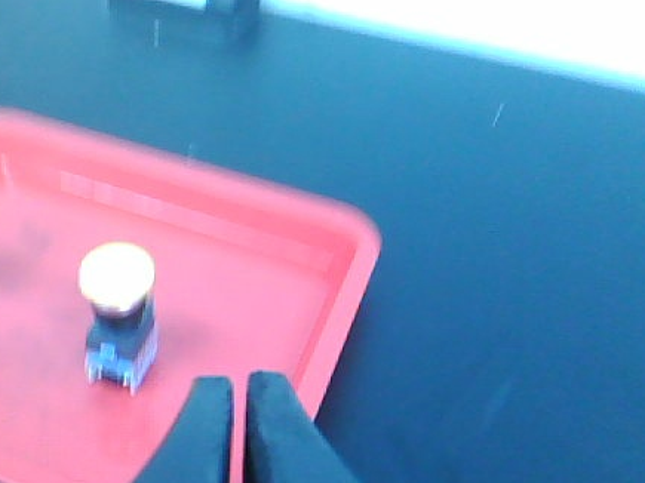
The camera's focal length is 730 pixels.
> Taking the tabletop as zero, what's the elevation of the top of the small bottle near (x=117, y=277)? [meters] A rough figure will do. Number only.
0.08
